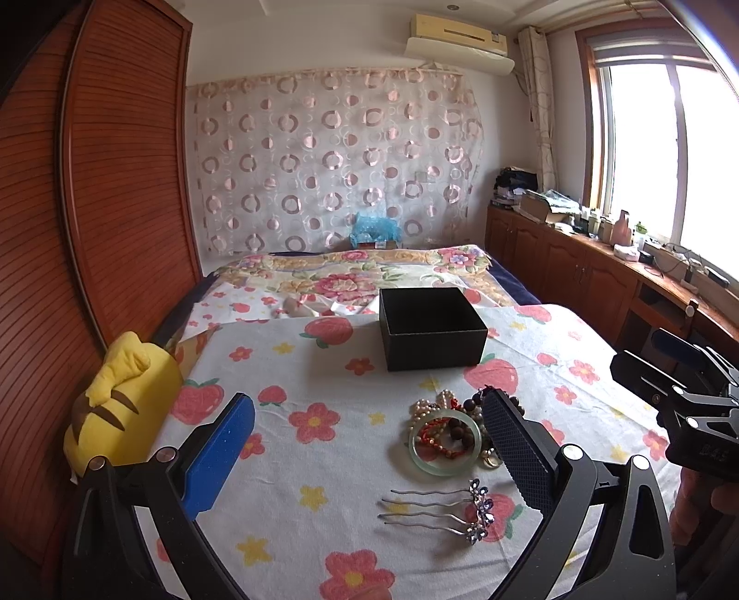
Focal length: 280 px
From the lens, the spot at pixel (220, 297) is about 3 feet away.
